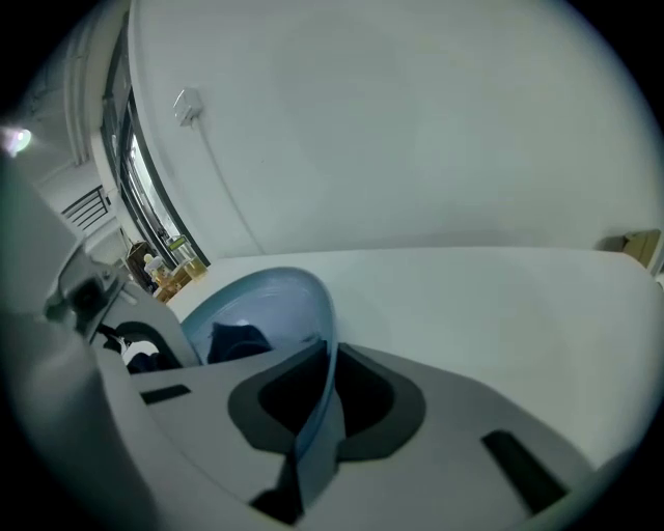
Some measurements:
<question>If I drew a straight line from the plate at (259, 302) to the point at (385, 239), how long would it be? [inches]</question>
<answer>Roughly 10.4 inches.</answer>
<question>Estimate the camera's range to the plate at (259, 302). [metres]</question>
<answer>Roughly 0.180 metres from the viewpoint.</answer>
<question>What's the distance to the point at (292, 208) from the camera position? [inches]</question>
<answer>That's 13.7 inches.</answer>
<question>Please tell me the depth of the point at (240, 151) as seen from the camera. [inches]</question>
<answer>Roughly 11.3 inches from the viewpoint.</answer>
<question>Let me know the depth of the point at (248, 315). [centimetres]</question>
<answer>I'd say 17.8 centimetres.</answer>
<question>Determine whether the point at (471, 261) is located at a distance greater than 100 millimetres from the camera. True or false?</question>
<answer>True</answer>
